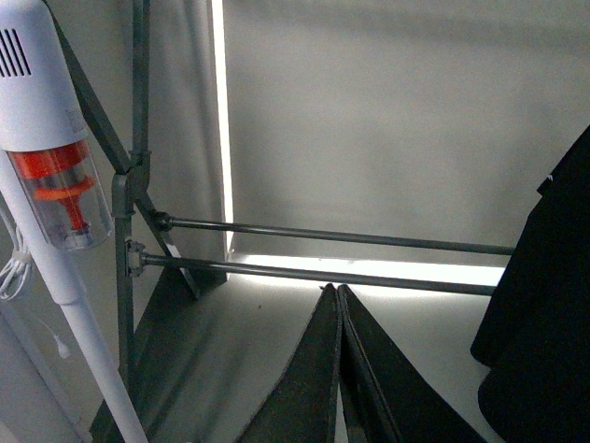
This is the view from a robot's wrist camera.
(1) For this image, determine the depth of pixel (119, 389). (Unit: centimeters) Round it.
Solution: 69
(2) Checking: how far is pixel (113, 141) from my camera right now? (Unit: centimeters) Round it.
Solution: 76
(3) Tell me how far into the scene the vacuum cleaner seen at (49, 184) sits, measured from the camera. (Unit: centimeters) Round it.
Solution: 48
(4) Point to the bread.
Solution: bread not found
